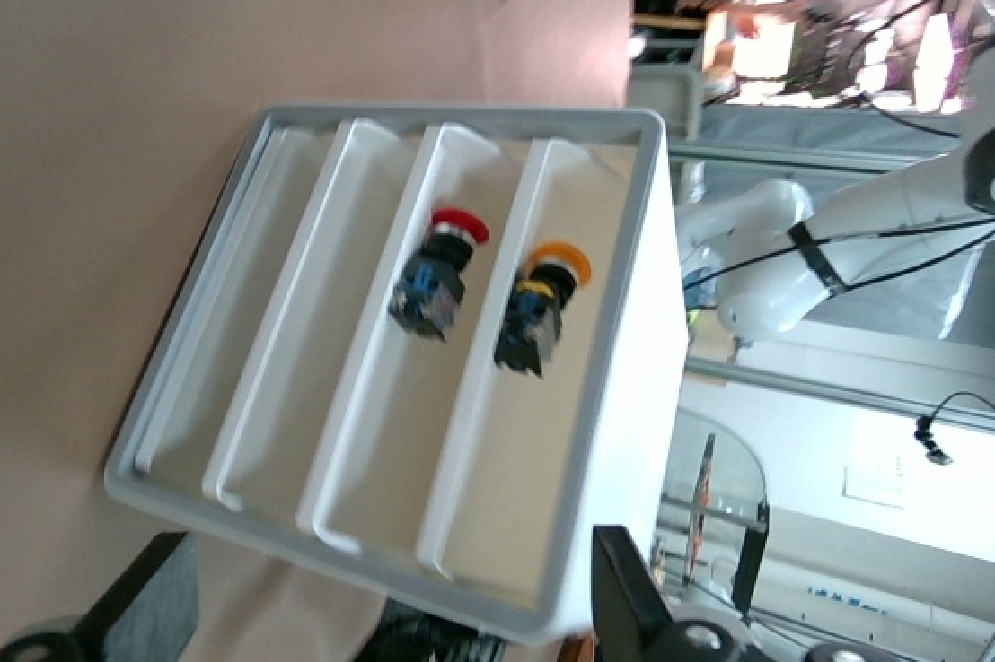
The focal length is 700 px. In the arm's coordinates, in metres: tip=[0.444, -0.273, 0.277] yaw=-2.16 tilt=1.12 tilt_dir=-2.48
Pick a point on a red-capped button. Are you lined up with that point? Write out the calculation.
Red-capped button: at (440, 266)
Spot straight below the gripper: left of the image
Offset right in the image ≈ 0.242 m
Offset up in the image ≈ -0.025 m
Image right, in the arm's axes = (cos(yaw), sin(yaw)) = (cos(-2.16), sin(-2.16)) = (-0.556, -0.831)
Image up, in the arm's axes = (-sin(yaw), cos(yaw)) = (0.831, -0.556)
Move = offset right · image right + offset up · image up = 0.242 · (-0.556, -0.831) + (-0.025) · (0.831, -0.556) = (-0.155, -0.187) m
Goal = tip + move = (0.444, -0.273) + (-0.155, -0.187) = (0.289, -0.460) m
Length of the move = √((-0.155)² + (-0.187)²) = 0.243 m
Lined up (within 0.02 m)? 0.243 ≥ 0.02, so no
